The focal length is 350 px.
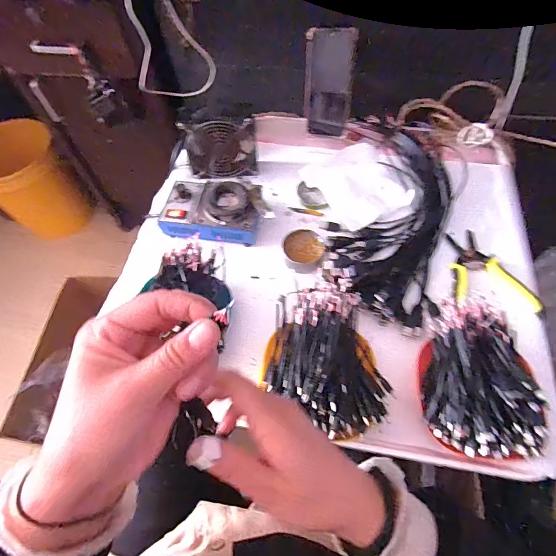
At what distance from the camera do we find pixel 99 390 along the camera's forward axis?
0.612ft

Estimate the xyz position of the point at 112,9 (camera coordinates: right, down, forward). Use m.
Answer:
(-0.284, -0.460, 0.605)

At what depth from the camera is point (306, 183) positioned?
61.6cm

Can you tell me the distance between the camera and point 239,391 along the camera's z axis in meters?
0.24

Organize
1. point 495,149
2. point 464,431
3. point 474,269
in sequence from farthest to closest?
point 495,149 → point 474,269 → point 464,431

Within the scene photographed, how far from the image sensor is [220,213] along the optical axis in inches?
21.35

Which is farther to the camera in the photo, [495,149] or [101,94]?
[101,94]

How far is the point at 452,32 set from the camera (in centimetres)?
57.1

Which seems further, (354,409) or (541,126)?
(541,126)

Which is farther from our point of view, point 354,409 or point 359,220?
point 359,220

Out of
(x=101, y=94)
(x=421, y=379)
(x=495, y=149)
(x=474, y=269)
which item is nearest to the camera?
(x=421, y=379)

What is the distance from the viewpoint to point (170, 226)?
1.809 ft

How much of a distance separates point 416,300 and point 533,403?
0.18m

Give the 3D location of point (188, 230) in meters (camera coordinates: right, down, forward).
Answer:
(-0.138, -0.074, 0.546)

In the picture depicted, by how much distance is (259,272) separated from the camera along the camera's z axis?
0.54 m

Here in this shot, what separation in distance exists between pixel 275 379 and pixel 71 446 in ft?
0.86

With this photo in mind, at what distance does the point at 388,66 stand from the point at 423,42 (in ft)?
0.21

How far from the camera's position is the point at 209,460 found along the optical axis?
0.22m

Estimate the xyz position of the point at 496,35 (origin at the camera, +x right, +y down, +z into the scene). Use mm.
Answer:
(339, -377, 548)

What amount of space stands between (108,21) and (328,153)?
46.2 cm

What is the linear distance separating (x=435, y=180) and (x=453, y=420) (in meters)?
0.40

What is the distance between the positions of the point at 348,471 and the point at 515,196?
1.846 ft

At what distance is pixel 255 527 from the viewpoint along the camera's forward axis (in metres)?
0.31
